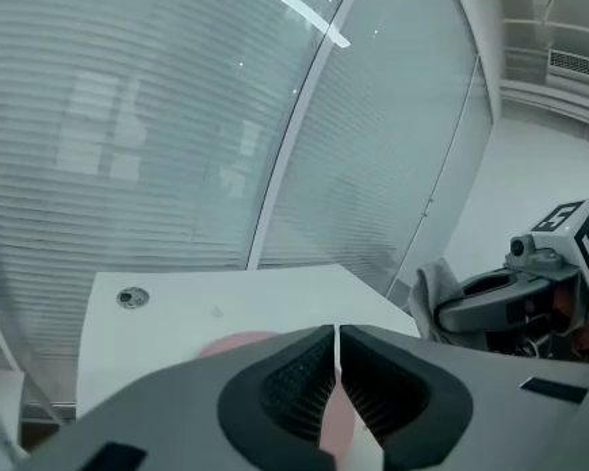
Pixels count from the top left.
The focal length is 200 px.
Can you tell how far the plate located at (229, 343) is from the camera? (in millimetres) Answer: 318
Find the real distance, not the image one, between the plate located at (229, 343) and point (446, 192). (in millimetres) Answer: 1596
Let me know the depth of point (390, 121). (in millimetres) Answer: 655
